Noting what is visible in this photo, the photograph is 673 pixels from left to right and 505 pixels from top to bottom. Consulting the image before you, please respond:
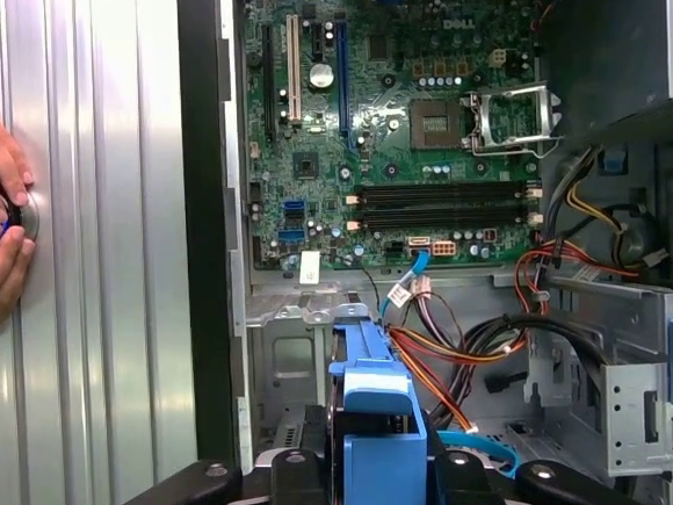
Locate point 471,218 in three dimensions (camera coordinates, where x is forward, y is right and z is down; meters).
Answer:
(0.386, 0.114, -0.028)

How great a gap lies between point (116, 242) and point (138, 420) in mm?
162

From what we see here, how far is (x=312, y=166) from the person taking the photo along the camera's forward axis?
388mm

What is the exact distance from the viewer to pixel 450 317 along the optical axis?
40.4 centimetres

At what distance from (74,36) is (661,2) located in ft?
1.45

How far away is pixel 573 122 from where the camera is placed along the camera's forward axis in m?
0.35

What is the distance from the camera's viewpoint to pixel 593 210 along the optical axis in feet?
1.12

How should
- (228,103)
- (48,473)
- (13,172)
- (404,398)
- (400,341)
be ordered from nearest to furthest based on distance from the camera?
(404,398) → (228,103) → (400,341) → (13,172) → (48,473)

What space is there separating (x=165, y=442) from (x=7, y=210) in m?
0.24

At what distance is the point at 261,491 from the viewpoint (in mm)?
104

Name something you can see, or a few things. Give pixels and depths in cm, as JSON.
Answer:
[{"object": "blue carrier", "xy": [373, 412], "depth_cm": 12.0}]

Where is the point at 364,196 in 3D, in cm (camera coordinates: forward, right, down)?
(38.3, 2.4, -4.6)

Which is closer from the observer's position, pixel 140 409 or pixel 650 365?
pixel 650 365

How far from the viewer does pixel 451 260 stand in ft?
1.28

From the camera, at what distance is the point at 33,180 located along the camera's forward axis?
40.3cm

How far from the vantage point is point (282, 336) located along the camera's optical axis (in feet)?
1.34

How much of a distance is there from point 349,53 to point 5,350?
401 mm

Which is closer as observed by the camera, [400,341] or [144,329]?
[400,341]
